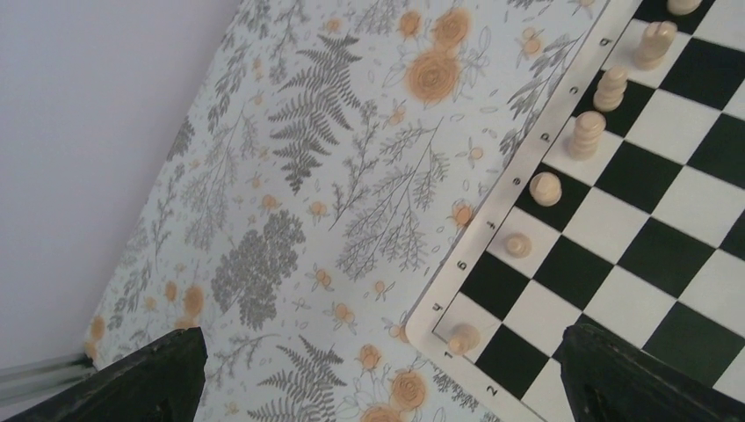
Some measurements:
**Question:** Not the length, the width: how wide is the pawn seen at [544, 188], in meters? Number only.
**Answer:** 0.018

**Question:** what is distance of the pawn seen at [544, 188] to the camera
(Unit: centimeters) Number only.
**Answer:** 21.9

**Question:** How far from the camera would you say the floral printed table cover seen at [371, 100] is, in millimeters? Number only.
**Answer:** 339

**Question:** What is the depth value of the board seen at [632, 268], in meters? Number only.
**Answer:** 0.239

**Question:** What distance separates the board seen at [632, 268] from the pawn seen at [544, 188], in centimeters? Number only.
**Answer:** 8.5

